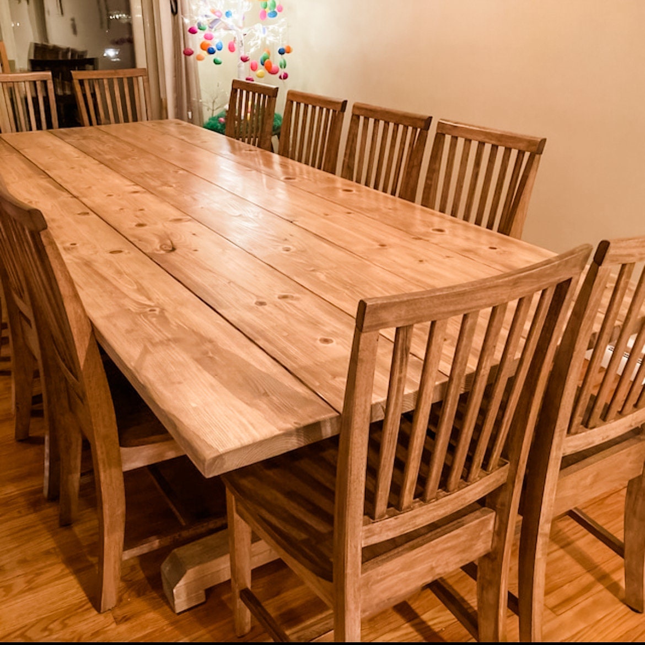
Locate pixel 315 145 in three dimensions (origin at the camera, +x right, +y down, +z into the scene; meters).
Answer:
(-0.03, -0.71, 2.72)

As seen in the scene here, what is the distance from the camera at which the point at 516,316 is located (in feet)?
3.17

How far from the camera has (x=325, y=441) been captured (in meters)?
1.40

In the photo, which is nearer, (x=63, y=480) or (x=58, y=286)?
(x=58, y=286)

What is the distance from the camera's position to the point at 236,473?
132 cm

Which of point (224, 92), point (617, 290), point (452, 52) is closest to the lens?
point (617, 290)

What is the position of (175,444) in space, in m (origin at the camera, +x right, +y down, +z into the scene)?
(-0.32, 0.27, 1.48)

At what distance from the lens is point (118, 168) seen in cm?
241

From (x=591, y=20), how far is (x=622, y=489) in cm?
174

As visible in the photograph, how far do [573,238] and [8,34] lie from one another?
11.0 ft

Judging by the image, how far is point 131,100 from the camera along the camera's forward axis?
495 cm

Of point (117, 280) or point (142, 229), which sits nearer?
point (117, 280)

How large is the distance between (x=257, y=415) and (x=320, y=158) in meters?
1.91

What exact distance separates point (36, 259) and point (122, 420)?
44cm

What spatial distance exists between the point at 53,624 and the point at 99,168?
1.53 m

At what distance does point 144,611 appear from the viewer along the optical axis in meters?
1.56

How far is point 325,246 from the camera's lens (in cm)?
173

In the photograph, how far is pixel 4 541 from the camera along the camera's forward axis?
68.9 inches

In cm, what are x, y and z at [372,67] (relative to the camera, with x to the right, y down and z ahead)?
(28, -141, 374)

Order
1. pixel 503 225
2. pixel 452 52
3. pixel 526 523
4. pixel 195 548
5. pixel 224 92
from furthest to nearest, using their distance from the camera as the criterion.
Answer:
pixel 224 92 → pixel 452 52 → pixel 503 225 → pixel 195 548 → pixel 526 523

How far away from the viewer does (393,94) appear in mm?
3631

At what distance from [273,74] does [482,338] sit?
3.60 metres

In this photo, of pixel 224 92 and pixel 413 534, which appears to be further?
pixel 224 92
